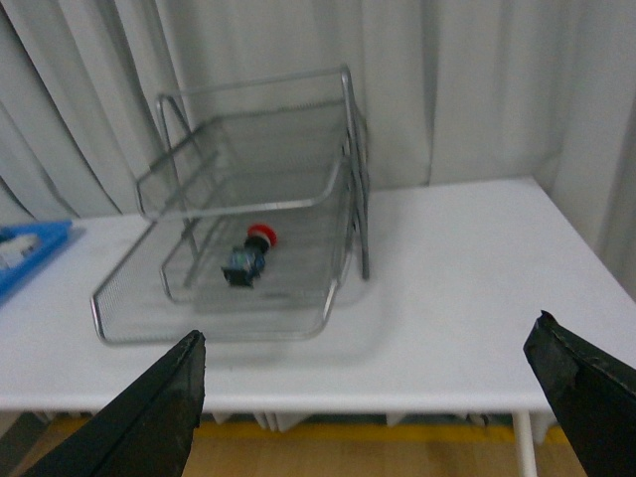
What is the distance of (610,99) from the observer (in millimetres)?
547

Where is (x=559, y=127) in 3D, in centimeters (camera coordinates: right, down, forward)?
(39.8, -19.1, 64.6)

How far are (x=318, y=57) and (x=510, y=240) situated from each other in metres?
0.412

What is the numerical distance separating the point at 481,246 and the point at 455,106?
23.8cm

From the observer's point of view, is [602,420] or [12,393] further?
[12,393]

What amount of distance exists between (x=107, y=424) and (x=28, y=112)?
2.888 ft

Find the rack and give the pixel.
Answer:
(299, 199)

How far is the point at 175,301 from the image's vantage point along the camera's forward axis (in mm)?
521

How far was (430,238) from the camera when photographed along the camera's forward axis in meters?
0.614

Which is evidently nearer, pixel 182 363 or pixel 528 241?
pixel 182 363

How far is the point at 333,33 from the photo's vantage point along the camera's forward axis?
611mm

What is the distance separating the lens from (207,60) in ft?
2.144

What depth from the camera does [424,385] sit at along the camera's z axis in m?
0.406

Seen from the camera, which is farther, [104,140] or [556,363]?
[104,140]

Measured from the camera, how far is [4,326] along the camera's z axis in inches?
23.79

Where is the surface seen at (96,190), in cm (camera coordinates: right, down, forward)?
(-47.2, -11.3, 83.7)

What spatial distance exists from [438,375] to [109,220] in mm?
755

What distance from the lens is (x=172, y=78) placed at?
0.665 metres
